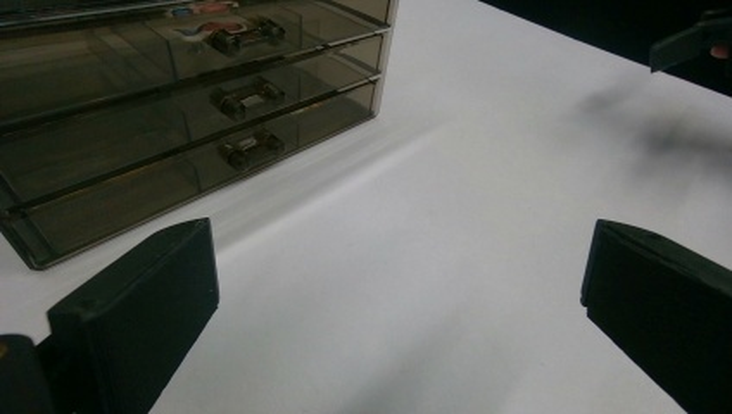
- the spot at pixel (574, 326) depth: 7.5 inches
- the spot at pixel (59, 197) depth: 6.2 inches
- the spot at pixel (473, 197) depth: 9.9 inches
- the spot at pixel (175, 42) depth: 6.2 inches
